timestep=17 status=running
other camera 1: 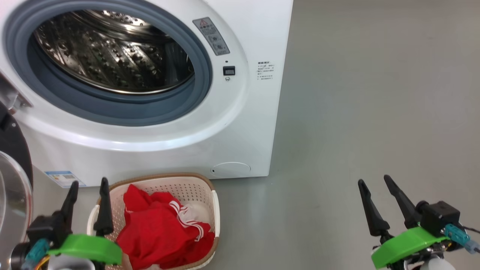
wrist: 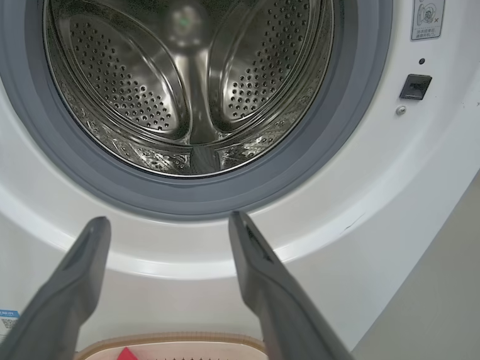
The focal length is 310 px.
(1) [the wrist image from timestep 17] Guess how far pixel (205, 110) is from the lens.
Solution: approximately 53.8cm
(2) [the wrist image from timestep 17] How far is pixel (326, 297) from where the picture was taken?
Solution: approximately 41.2cm
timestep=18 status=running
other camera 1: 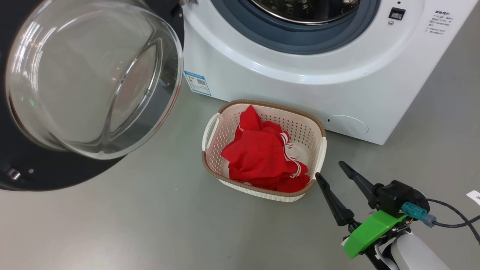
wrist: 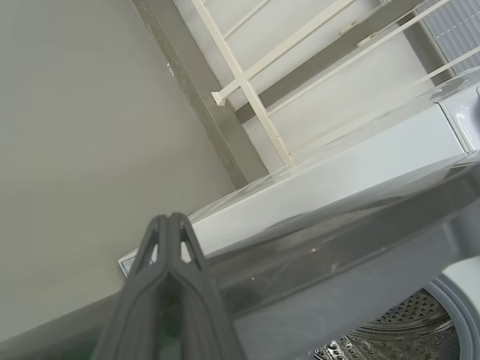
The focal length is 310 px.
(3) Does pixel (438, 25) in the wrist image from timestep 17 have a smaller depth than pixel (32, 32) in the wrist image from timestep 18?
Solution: yes
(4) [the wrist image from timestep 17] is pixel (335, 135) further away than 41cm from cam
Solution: no
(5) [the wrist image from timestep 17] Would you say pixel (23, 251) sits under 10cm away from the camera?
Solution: no
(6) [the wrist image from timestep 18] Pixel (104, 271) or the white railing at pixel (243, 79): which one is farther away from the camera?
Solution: the white railing at pixel (243, 79)
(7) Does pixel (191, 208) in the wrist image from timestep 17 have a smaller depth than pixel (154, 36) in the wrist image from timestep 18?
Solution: yes
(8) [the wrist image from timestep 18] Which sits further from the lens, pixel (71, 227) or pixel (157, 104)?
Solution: pixel (157, 104)
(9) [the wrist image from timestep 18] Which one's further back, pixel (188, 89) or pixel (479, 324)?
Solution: pixel (188, 89)
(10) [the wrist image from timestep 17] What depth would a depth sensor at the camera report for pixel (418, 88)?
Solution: approximately 28.3cm
